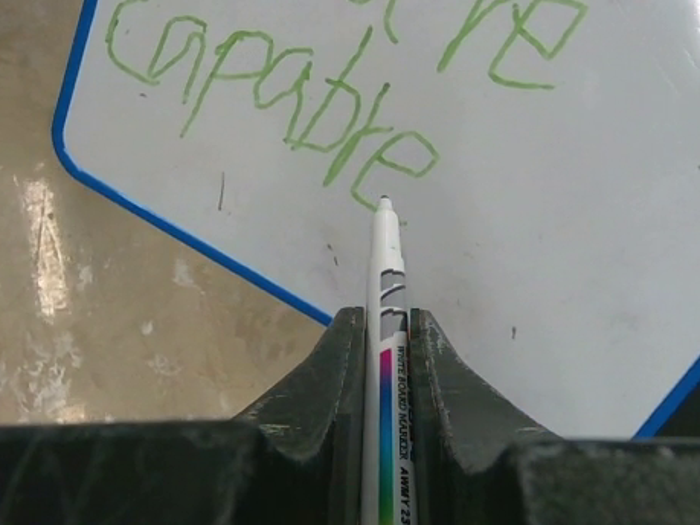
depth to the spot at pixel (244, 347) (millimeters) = 465
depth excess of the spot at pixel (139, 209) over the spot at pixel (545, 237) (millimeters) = 46
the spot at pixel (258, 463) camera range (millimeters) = 35
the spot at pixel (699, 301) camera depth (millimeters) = 219
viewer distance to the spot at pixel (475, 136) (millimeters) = 229
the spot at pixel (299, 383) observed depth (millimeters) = 97
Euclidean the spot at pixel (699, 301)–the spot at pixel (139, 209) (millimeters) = 237
